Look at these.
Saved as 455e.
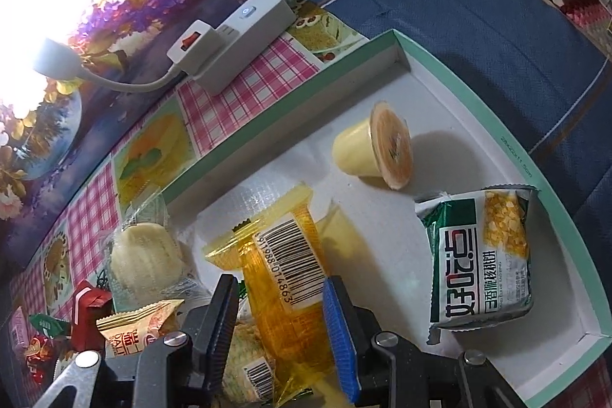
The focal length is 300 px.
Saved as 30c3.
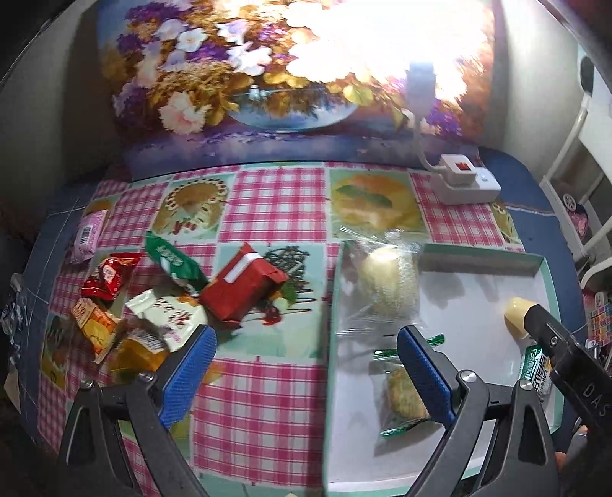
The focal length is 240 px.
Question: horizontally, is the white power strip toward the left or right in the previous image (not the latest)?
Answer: Left.

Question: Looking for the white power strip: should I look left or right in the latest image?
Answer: Right.

